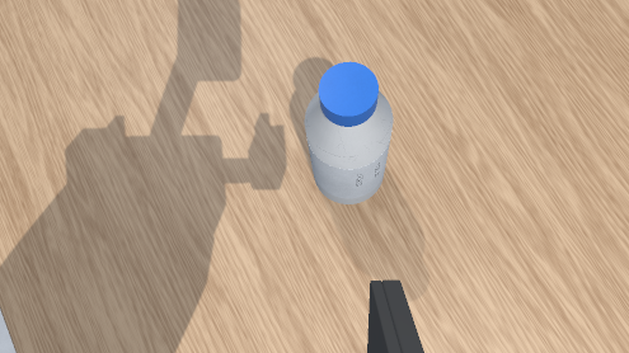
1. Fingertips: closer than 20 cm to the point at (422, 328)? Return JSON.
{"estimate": false}
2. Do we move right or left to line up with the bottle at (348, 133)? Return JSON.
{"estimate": "right"}
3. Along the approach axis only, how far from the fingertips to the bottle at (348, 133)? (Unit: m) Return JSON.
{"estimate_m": 0.214}
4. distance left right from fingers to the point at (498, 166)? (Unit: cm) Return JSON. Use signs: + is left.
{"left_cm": -17.1}
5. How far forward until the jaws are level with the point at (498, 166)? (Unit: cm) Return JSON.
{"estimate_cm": 29.7}
